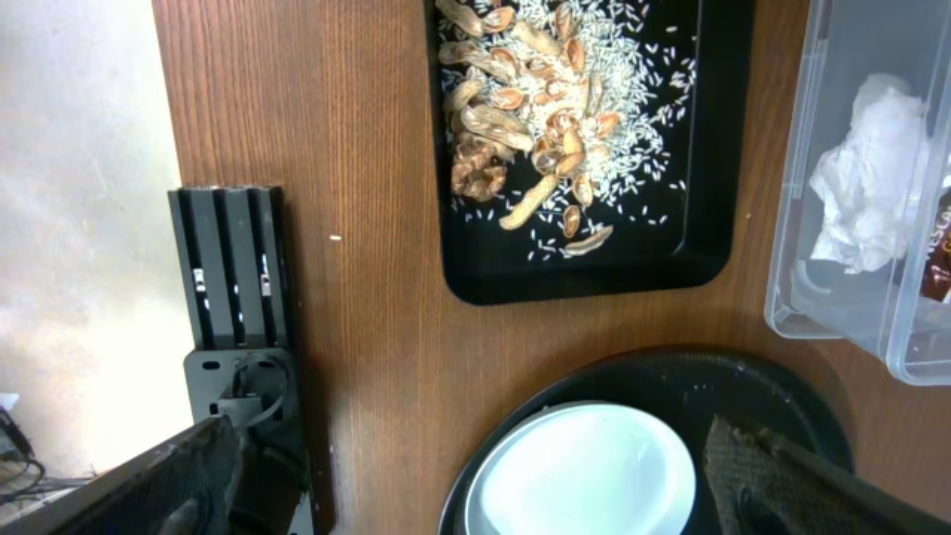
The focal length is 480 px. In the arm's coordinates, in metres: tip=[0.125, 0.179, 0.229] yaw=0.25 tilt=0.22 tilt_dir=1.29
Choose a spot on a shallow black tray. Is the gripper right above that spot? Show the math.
Shallow black tray: pixel (651, 257)
Where the gripper would land: (434, 226)
Gap right in the image ≈ 0.156 m
Gap up in the image ≈ -0.024 m
Image right, in the arm's axes = (cos(yaw), sin(yaw)) = (cos(0.25), sin(0.25)) = (0.969, 0.247)
Image up, in the arm's axes = (-sin(yaw), cos(yaw)) = (-0.247, 0.969)
Move = gap right × image right + gap up × image up = 0.156 × (0.969, 0.247) + (-0.024) × (-0.247, 0.969) = (0.157, 0.015) m
Target = tip + move = (0.125, 0.179) + (0.157, 0.015) = (0.282, 0.194) m
Length of the move = √(0.157² + 0.015²) = 0.158 m
Lined up (within 0.02 m)? 0.158 ≥ 0.02, so no
